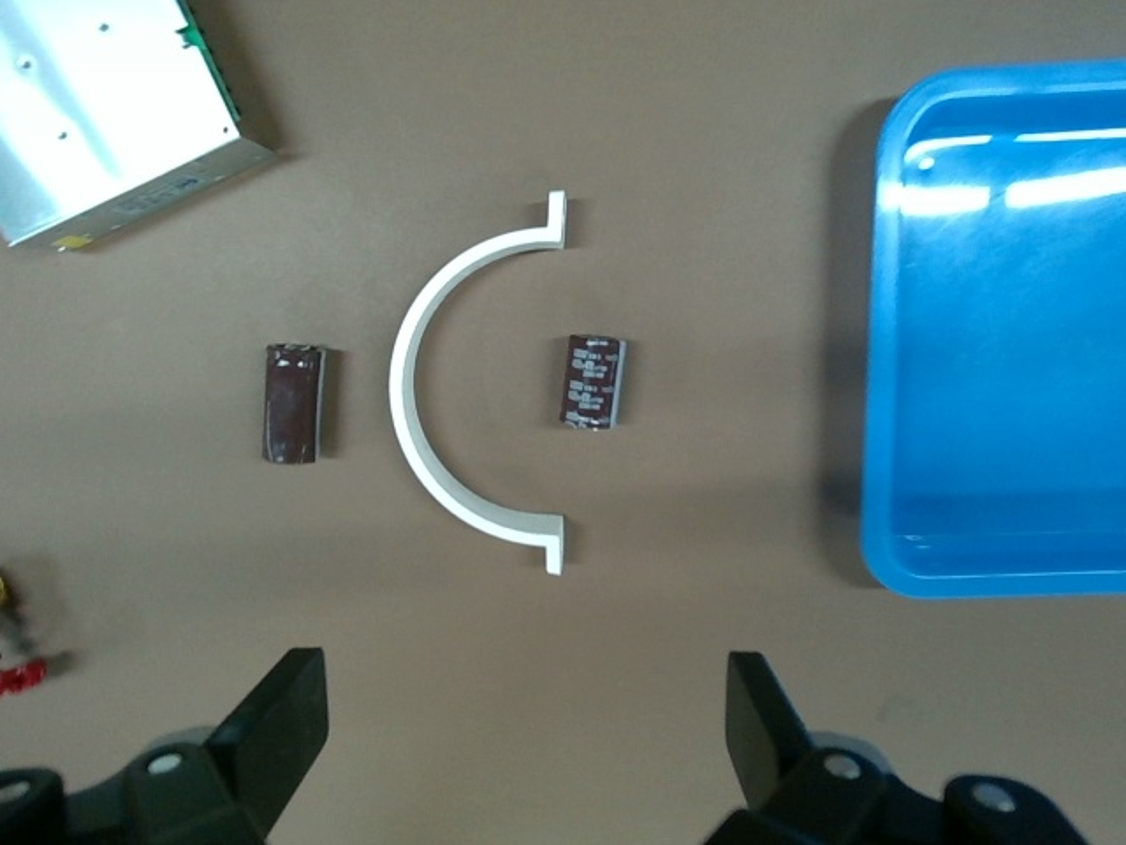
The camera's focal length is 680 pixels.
The dark brown cylinder located at (292, 402): how wide?
=> about 0.028 m
Along whichever side is longest, how long is the dark brown cylinder located at (292, 402)?
=> about 0.063 m
Find the real distance, not the image one, between the dark brown cylinder located at (292, 402) and the silver plate located at (104, 99).
=> about 0.163 m
Estimate how far from the lens the silver plate located at (104, 99) is.
=> about 0.318 m
